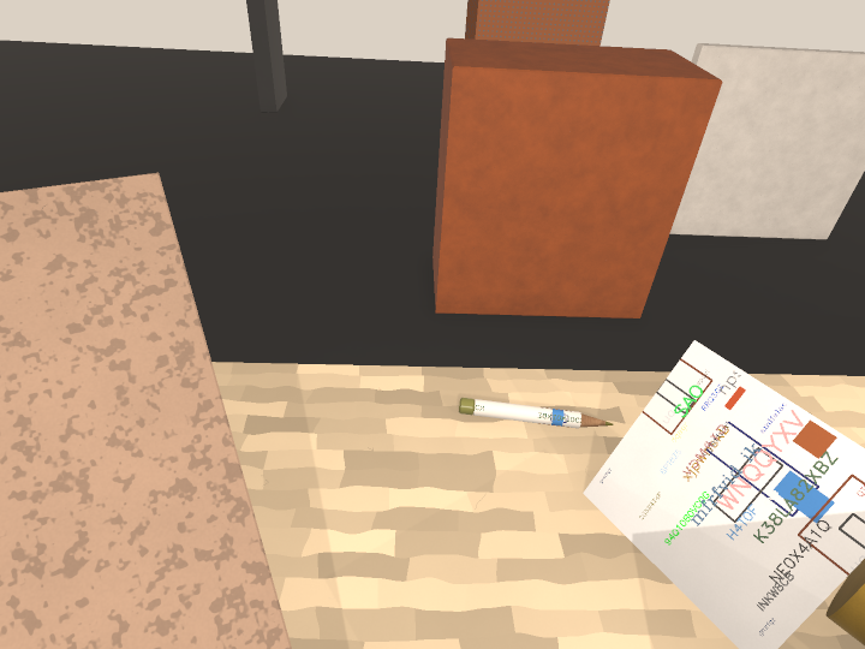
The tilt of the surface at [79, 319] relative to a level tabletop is 37 deg.
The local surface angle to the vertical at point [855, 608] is 1 deg.
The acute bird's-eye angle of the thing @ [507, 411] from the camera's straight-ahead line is 85 deg.
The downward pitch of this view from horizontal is 37 deg.
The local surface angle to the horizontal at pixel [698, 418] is 59 deg.
